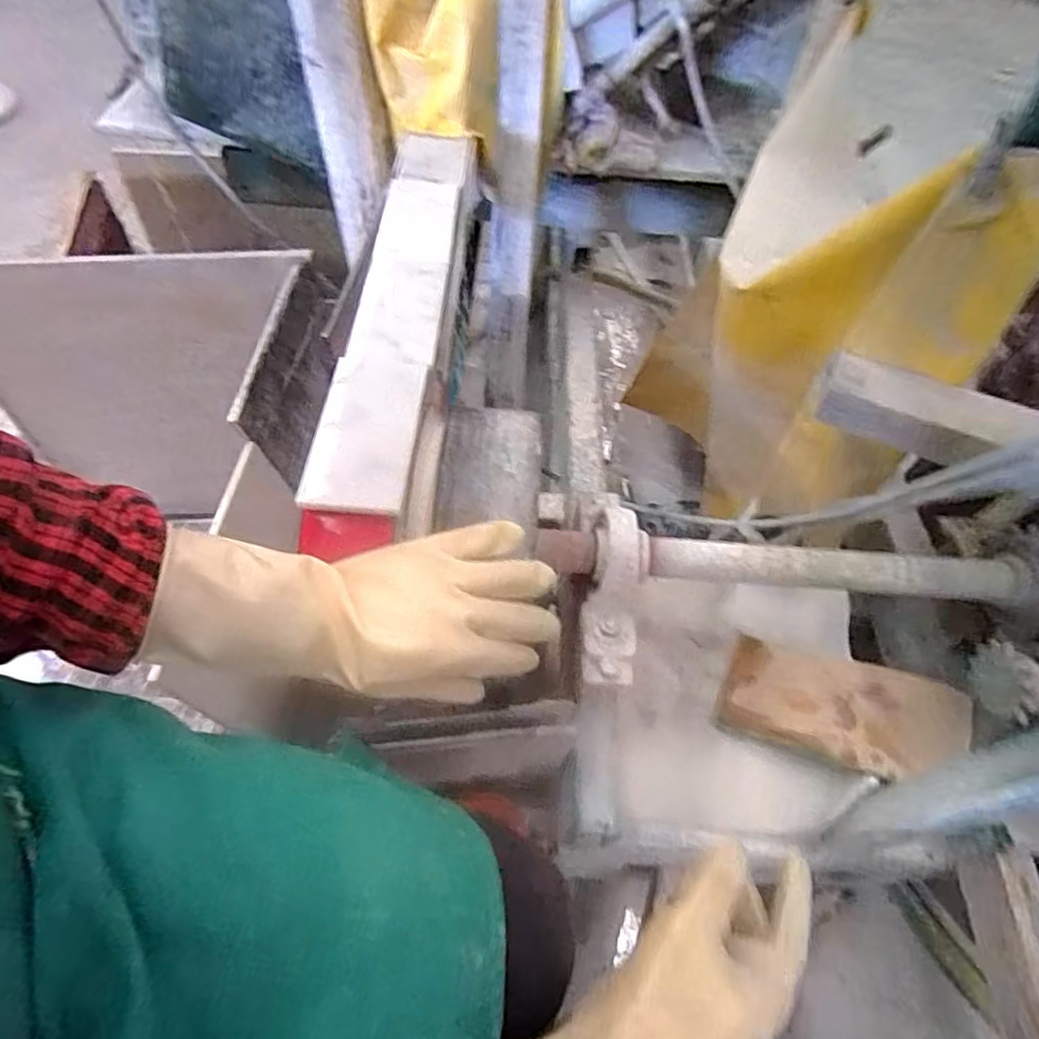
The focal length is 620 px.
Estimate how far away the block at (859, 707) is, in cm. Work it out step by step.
Edge pixels: (721, 682), (970, 744)
True span: about 29.1 cm
Span in pixels = sqrt((970 - 721)^2 + (744 - 682)^2) = 257 px
Distance from the camera = focal length * true span / span in pixels = 620 * 29.1 / 257 = 70.2 cm
